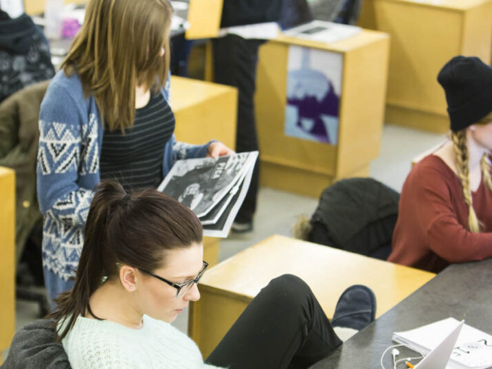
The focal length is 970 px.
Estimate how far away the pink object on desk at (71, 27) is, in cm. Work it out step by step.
Endpoints: (70, 17), (70, 38)
Physical size ≈ 10.0 cm
Size in the image = 38 − 17 = 21 px
Depth = focal length × physical size ÷ size in the image = 970 × 10.0 ÷ 21 = 461.9 cm
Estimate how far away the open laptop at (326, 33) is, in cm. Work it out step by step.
Endpoints: (283, 32), (360, 29)
Physical size ≈ 39.4 cm
Size in the image = √((360 − 283)² + (32 − 29)²) = 77 px
Depth = focal length × physical size ÷ size in the image = 970 × 39.4 ÷ 77 = 496.3 cm
